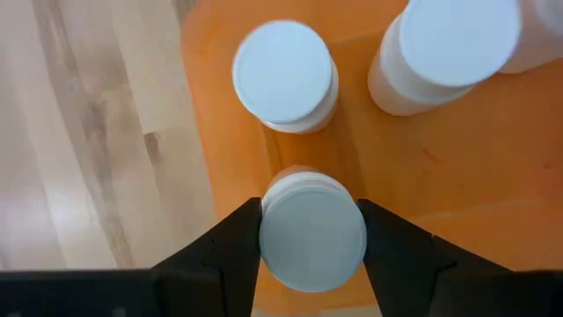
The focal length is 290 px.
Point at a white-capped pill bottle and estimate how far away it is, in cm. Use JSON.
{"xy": [312, 239], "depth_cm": 9.8}
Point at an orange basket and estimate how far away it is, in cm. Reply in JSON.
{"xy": [457, 185], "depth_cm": 16.6}
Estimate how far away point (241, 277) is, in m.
0.07
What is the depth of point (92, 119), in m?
0.20
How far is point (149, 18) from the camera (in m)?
0.19
